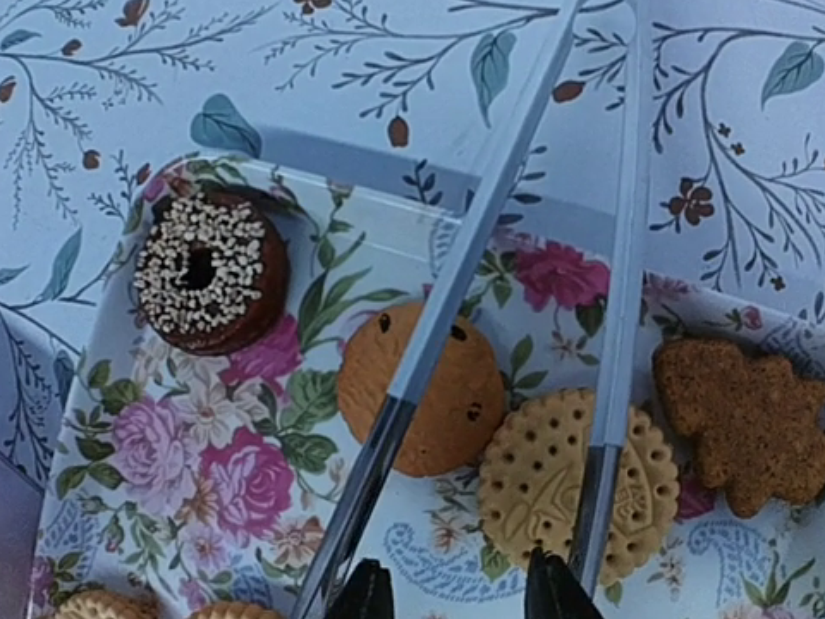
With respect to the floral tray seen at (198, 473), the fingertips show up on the right side of the frame.
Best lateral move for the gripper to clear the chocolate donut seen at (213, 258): right.
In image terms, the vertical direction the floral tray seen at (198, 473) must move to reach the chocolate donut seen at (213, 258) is up.
